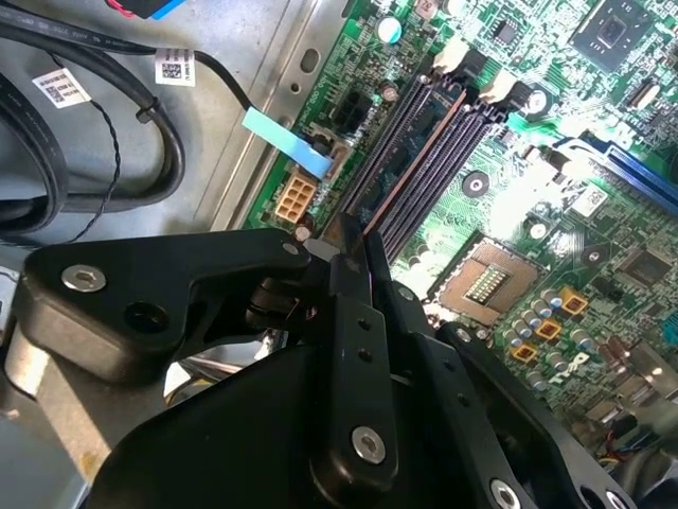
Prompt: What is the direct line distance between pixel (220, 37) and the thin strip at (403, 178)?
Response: 4 in

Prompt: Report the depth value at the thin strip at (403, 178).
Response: 7 in

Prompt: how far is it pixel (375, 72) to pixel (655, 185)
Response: 5 in

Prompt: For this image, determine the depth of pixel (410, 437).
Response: 3 in

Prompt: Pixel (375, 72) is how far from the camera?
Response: 6 in

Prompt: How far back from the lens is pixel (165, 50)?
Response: 6 in

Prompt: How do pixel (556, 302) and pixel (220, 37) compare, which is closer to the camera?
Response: pixel (220, 37)

